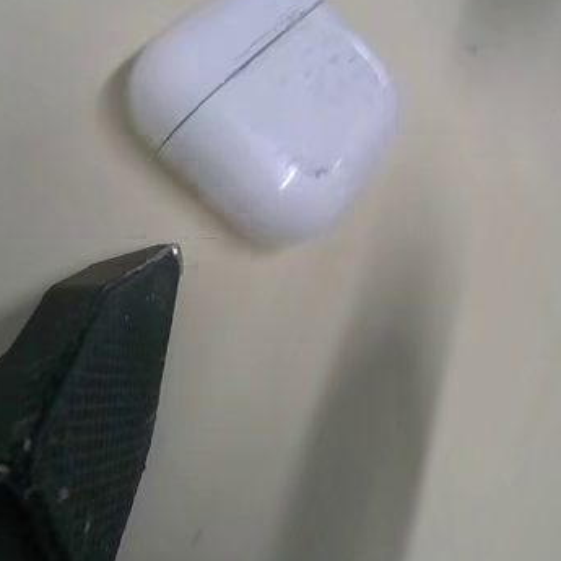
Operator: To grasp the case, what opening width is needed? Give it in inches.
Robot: ~1.6in
